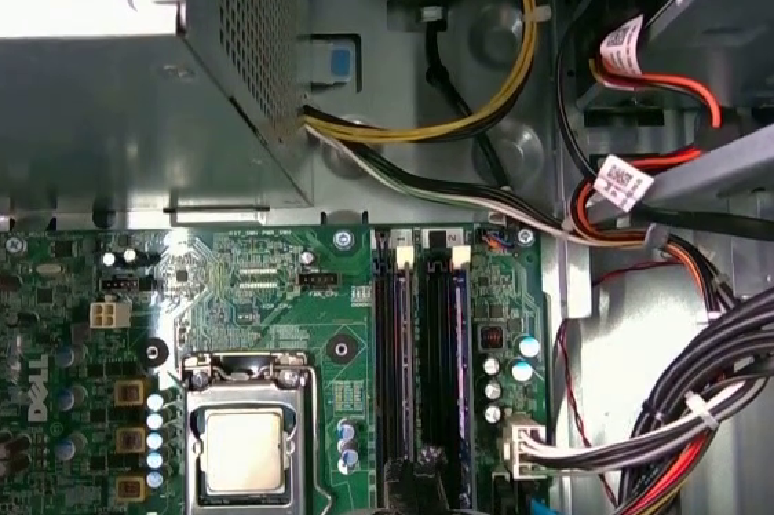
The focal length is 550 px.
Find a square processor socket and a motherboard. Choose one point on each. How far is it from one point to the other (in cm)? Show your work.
Square processor socket: pixel (244, 461), depth ~ 20.9 cm
Motherboard: pixel (157, 395), depth ~ 20.9 cm
Difference across the image ~ 4.2 cm
Depth difference = 20.9 - 20.9 = 0.0 cm
Straight-line distance = sqrt(difference across the image**2 + depth difference**2) = sqrt(4.2**2 + 0.0**2) = 4.2 cm
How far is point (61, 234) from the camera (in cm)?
22.0
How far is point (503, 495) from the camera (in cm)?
20.4
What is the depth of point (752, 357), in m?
0.161
